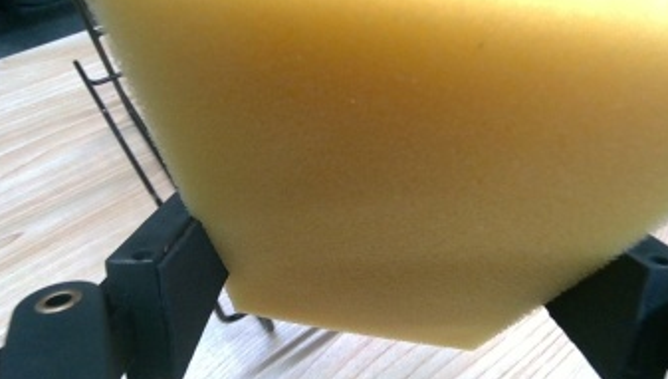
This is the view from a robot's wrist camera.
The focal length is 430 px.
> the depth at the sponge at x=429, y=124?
I'd estimate 0.041 m.
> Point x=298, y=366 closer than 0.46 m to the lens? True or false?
true
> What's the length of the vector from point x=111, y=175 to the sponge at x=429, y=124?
~0.278 m
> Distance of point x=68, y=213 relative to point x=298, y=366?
Just about 0.166 m.
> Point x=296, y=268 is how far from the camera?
Around 0.077 m.
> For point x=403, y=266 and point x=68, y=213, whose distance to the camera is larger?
Point x=68, y=213 is the farther one.
